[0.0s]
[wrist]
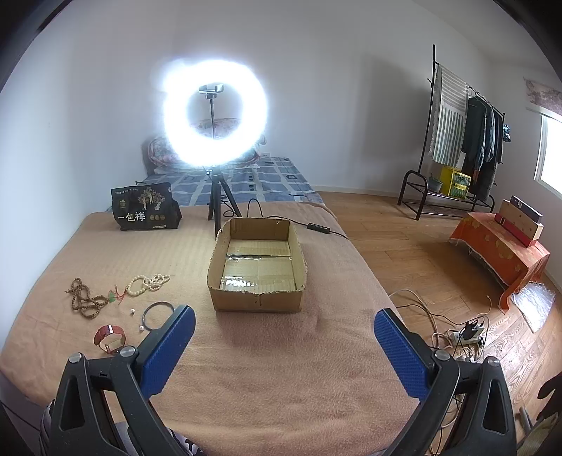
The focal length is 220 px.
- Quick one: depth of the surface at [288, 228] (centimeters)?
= 56.5
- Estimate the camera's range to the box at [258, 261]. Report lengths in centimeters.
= 49.5
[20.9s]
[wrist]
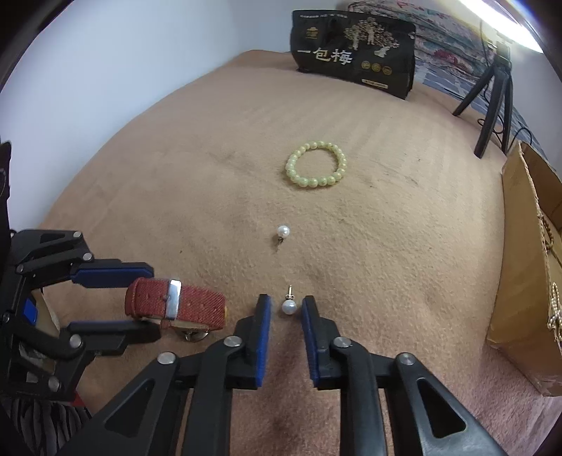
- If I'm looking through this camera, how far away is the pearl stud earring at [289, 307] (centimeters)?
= 12.2
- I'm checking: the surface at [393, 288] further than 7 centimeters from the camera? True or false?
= True
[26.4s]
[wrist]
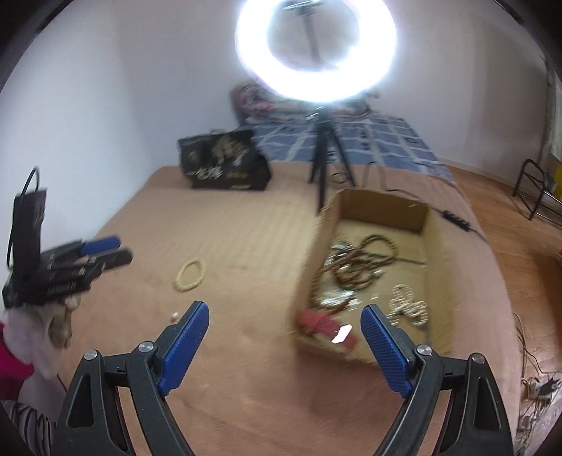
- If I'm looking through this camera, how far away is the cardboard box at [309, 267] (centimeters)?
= 24.8
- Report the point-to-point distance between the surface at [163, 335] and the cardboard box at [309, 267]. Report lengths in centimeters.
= 19.0
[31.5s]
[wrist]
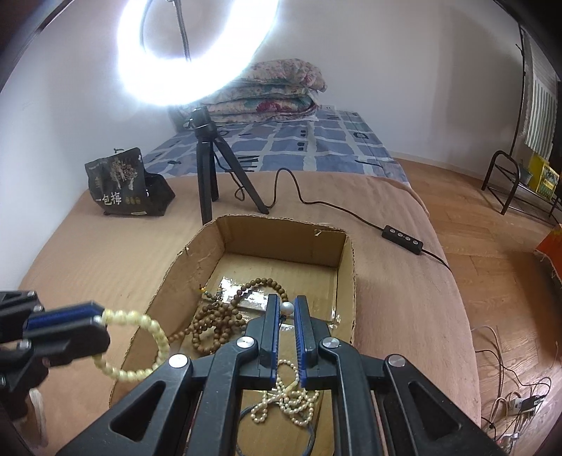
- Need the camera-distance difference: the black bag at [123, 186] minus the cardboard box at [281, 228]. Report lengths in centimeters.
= 10.1
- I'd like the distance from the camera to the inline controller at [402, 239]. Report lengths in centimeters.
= 29.3
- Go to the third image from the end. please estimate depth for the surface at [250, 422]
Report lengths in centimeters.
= 9.3
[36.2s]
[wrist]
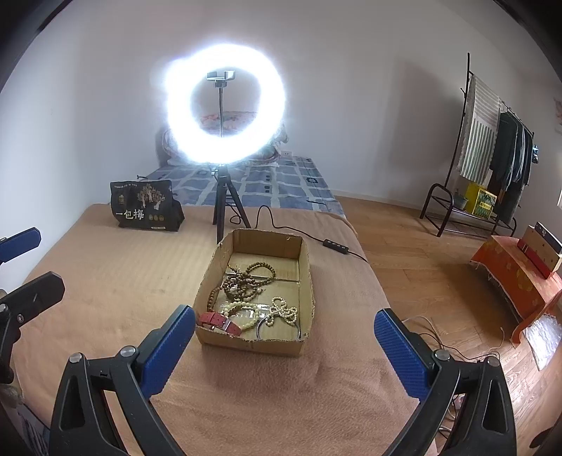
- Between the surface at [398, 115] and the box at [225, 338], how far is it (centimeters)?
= 199.6
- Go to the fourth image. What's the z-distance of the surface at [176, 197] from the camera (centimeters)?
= 42.7
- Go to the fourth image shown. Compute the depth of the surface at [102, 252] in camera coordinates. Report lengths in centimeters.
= 31.5
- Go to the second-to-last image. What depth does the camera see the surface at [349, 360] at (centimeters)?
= 6.8
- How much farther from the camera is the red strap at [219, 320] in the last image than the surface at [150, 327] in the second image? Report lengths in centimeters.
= 18.8
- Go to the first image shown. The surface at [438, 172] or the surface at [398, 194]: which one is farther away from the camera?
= surface at [398, 194]
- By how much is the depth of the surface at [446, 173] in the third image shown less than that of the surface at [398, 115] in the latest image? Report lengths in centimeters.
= 89.5
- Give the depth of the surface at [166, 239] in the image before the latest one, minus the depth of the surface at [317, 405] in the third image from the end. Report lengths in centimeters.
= 15.4
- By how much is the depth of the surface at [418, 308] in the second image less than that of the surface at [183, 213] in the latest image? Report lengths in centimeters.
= 47.9
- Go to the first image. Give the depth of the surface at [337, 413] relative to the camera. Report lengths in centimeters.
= 22.6
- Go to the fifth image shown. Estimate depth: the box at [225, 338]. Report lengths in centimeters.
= 26.5
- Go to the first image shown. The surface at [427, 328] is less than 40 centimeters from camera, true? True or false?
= False
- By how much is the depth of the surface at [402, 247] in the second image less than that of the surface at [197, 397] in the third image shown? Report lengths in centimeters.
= 5.3
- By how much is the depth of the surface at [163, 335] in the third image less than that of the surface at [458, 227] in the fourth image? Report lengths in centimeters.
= 72.9
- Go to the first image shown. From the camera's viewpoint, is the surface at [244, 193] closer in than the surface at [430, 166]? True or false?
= True
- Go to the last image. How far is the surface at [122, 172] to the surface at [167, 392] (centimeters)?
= 99.0
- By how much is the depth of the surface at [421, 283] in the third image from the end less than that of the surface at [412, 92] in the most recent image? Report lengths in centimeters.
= 100.9
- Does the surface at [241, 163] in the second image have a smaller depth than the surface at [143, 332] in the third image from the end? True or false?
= True
